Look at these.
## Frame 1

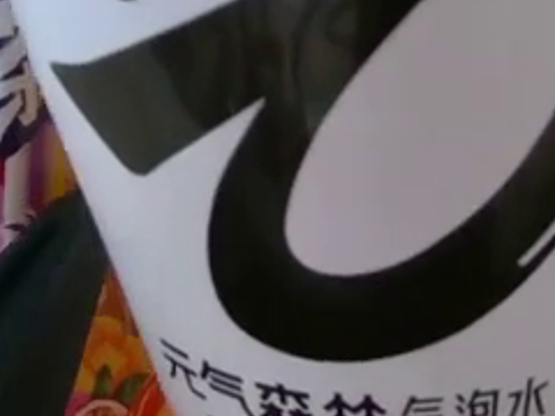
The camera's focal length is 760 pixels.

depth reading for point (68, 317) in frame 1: 10.4 cm
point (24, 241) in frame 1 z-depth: 10.6 cm
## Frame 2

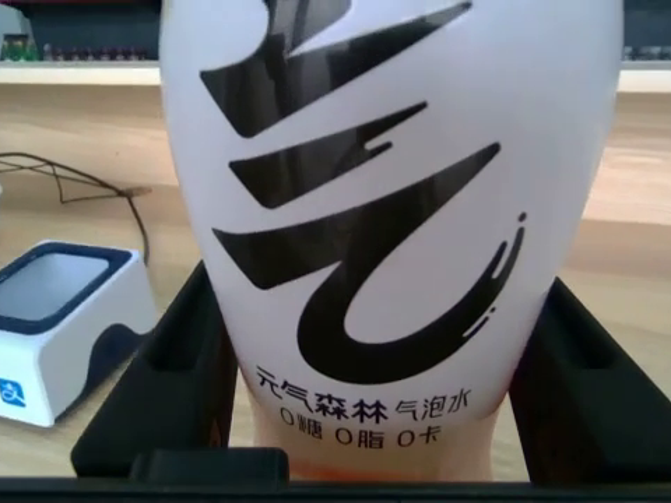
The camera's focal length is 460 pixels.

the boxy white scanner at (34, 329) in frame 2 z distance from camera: 25.7 cm
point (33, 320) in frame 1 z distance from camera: 9.5 cm
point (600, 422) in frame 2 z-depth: 6.8 cm
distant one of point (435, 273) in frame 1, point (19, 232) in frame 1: point (19, 232) in frame 1
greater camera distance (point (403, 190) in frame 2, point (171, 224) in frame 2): point (171, 224) in frame 2
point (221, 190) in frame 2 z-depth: 6.5 cm
